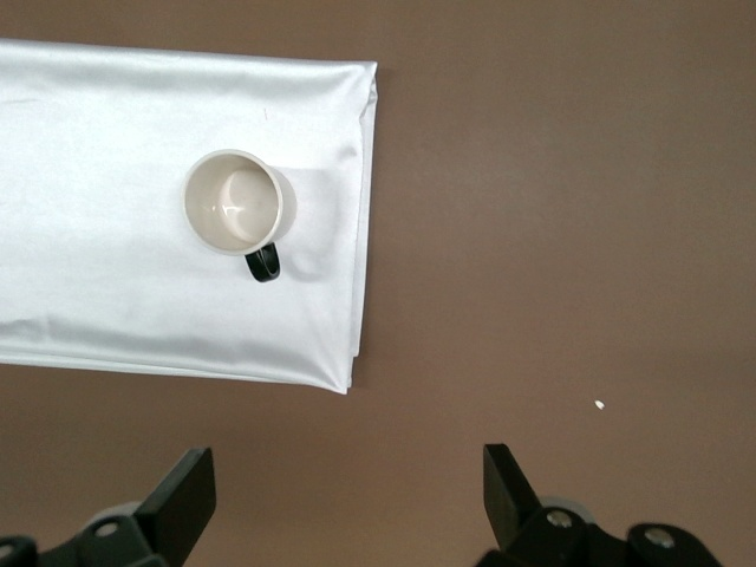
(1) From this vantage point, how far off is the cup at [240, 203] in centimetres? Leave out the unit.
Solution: 49.7
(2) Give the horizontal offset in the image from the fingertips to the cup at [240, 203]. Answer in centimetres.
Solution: left by 13.9
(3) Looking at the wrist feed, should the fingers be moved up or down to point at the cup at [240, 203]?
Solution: up
